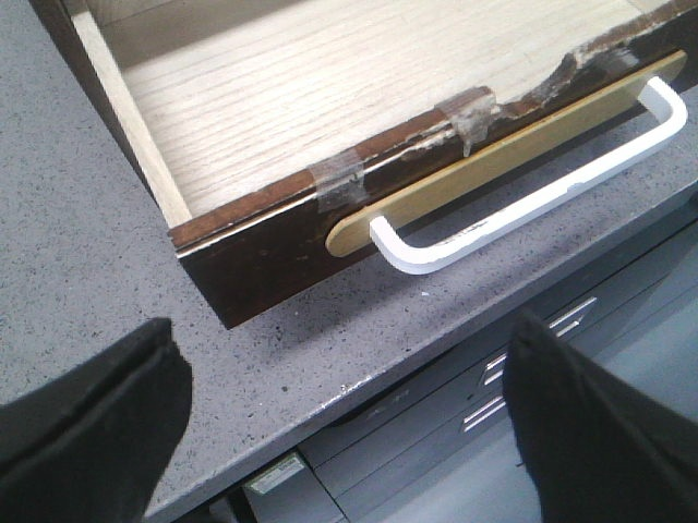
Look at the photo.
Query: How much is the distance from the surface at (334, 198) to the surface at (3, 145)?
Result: The surface at (334, 198) and the surface at (3, 145) are 412 mm apart.
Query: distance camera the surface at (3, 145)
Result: Relative to the camera, the surface at (3, 145) sits at a depth of 479 mm.
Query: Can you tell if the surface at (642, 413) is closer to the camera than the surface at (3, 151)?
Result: Yes
